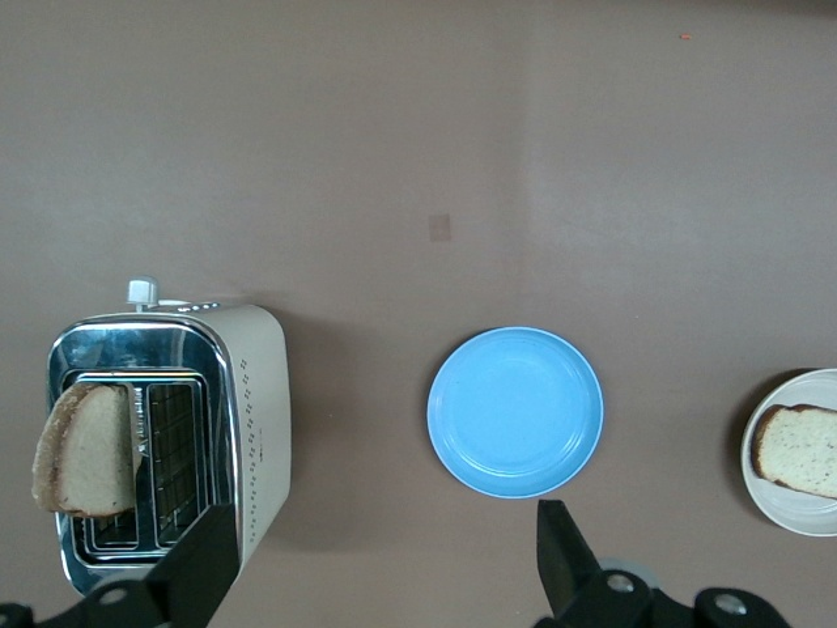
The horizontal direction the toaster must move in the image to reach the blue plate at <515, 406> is right.
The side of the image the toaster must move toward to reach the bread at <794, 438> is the right.
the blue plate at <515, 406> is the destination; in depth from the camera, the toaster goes farther
